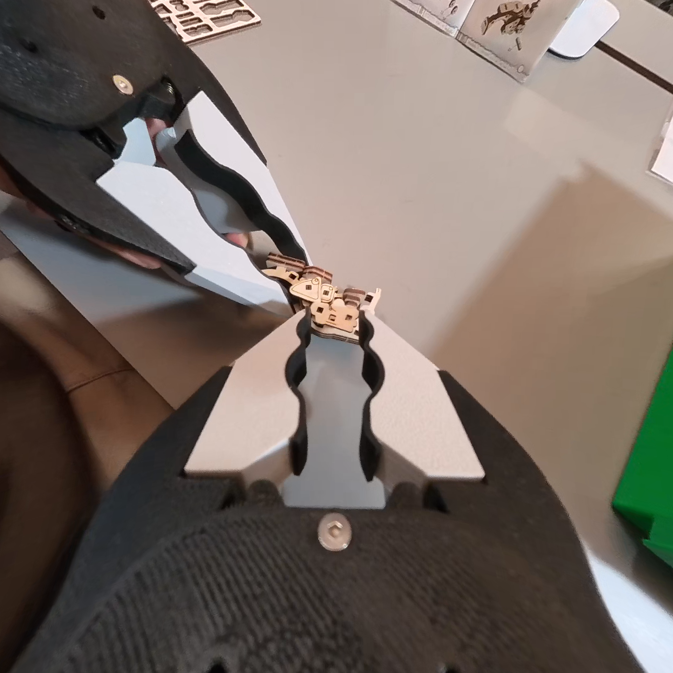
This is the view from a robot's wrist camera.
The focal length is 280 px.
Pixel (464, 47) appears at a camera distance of 302 mm.
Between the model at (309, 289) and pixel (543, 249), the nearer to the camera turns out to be the model at (309, 289).
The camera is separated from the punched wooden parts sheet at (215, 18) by 264 mm.
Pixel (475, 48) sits 299 mm from the camera.
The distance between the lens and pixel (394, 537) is 49 mm.
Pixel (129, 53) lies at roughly 104 mm from the camera.
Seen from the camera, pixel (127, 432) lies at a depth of 199 mm.
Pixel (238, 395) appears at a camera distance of 83 mm.
